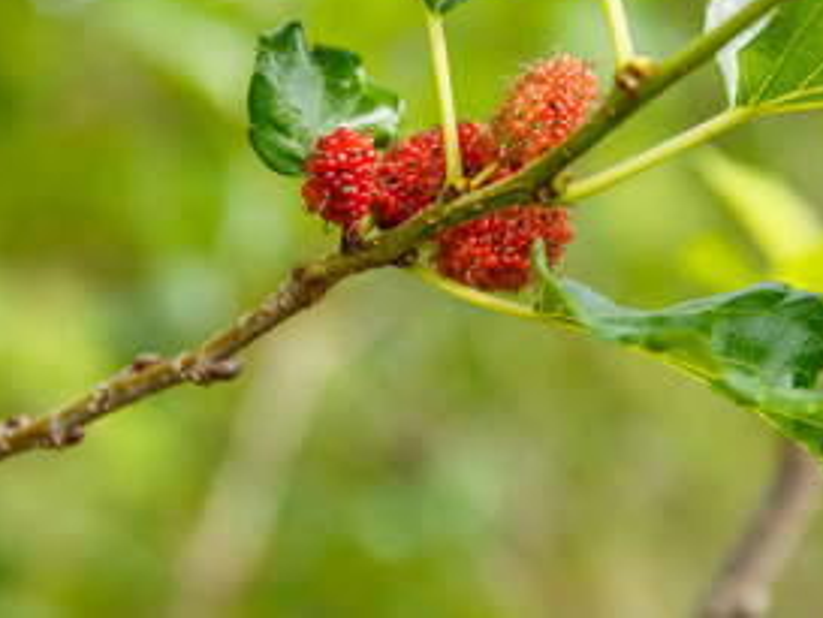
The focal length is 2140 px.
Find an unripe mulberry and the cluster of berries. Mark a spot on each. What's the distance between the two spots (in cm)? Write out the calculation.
Unripe mulberry: pixel (501, 248), depth ~ 29.0 cm
Cluster of berries: pixel (480, 161), depth ~ 29.6 cm
Difference across the image ~ 1.2 cm
Depth difference = 29.6 - 29.0 = 0.6 cm
Straight-line distance = sqrt(difference across the image**2 + depth difference**2) = sqrt(1.2**2 + 0.6**2) = 1.3 cm
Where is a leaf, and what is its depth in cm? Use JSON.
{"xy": [743, 360], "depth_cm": 28.2}
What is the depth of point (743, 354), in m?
0.28
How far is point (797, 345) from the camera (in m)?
0.28
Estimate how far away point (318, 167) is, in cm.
29.9
